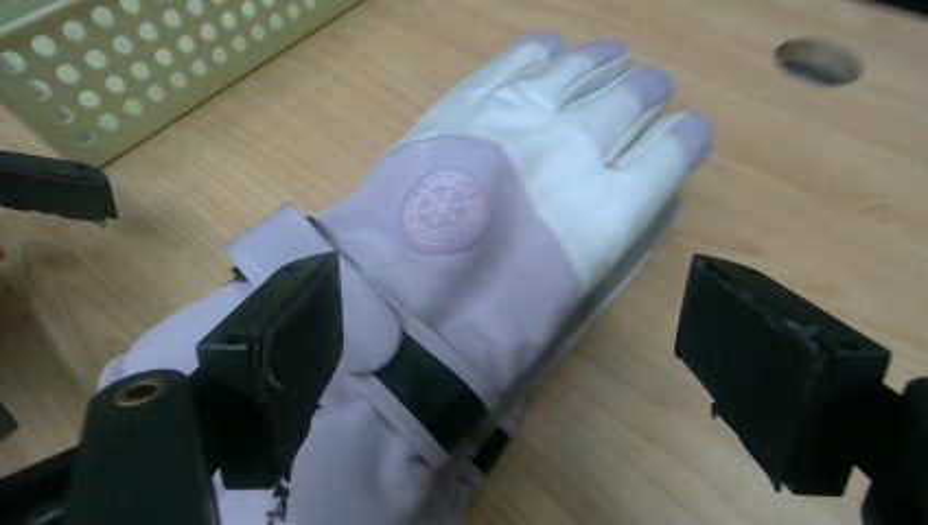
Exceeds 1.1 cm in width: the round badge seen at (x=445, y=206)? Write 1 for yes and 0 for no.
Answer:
1
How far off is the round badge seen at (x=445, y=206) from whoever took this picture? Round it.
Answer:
Approximately 15 cm
